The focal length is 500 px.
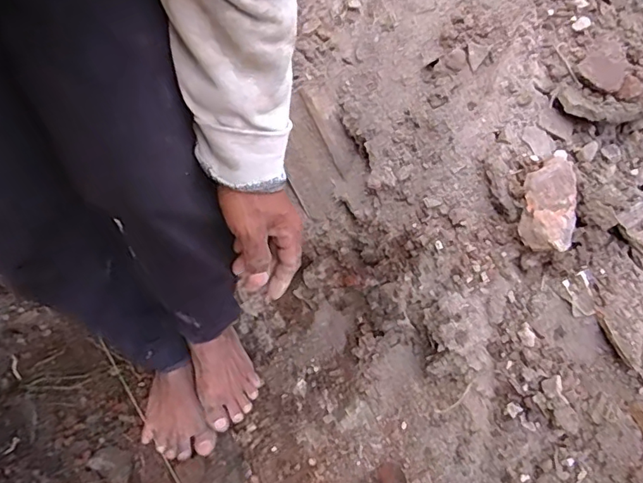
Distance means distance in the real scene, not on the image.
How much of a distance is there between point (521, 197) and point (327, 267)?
1.032 ft

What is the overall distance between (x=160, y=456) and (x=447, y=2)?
30.29 inches

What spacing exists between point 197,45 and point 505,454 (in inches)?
23.10

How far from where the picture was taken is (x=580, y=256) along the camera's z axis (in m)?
0.59

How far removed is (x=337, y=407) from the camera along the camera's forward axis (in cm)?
75.5

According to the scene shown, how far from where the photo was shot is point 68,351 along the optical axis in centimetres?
90.9

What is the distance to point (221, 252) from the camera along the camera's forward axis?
52.5 cm

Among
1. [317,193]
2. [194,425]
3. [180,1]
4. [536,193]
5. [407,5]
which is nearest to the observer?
[180,1]

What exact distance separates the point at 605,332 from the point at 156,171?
1.751 ft

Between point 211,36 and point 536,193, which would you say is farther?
point 536,193

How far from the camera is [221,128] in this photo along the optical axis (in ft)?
1.39

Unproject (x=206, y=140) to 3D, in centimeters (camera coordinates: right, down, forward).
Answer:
(-9.5, -8.5, 44.9)

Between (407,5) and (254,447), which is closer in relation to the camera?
(407,5)

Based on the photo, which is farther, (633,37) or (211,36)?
(633,37)

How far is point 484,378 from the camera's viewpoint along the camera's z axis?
0.62 m

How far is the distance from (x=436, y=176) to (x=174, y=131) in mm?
336

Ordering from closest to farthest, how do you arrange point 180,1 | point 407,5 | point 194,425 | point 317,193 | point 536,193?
point 180,1, point 536,193, point 407,5, point 317,193, point 194,425

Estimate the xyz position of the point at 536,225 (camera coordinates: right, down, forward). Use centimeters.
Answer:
(25.2, -1.9, 55.4)

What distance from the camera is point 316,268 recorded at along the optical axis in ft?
2.55

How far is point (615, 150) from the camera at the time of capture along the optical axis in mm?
593

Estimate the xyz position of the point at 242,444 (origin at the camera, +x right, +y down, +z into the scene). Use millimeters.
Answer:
(-120, 321, 816)

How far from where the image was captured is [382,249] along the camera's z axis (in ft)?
2.26

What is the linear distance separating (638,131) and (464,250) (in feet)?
0.91
